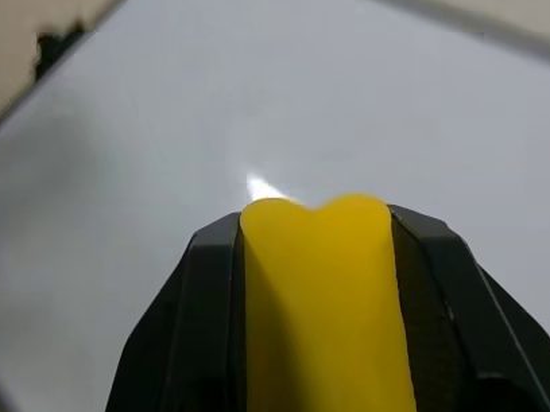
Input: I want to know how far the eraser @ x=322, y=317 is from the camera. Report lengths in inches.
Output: About 3.5 inches.
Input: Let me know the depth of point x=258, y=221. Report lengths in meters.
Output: About 0.097 meters.
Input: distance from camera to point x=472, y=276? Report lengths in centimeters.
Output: About 7.5 centimeters.
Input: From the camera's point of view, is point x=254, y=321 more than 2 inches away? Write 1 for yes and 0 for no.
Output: 1
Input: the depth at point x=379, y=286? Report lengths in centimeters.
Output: About 9.1 centimeters.
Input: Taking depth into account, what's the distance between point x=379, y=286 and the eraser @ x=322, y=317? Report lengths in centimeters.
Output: About 1.1 centimeters.
